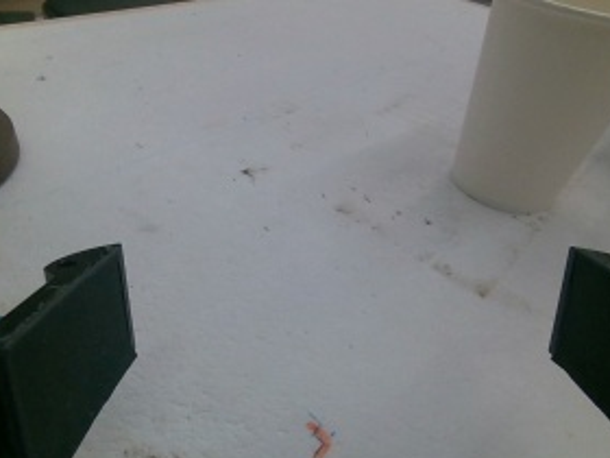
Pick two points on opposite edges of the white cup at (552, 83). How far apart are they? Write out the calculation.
Real span ≈ 6.4 cm
Edges: (487, 33), (606, 125)
Apparent span = sqrt((606 - 487)^2 + (125 - 33)^2) = 150 px
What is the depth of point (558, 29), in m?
0.171
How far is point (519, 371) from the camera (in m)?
0.158
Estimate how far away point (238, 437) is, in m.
0.129
